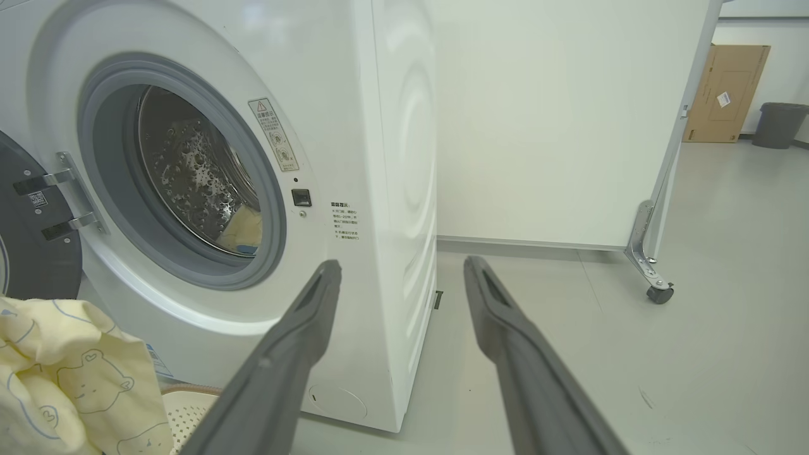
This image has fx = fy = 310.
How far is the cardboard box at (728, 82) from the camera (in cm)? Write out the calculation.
Physical size ≈ 55.3 cm
Opposite edges: (709, 141), (741, 45)
Size in the image = √((741 - 709)² + (141 - 45)²) = 101 px
Distance from the camera = focal length × physical size / size in the image = 310 × 55.3 / 101 = 169.7 cm
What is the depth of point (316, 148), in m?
0.322
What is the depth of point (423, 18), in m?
0.471
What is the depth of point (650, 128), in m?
0.797
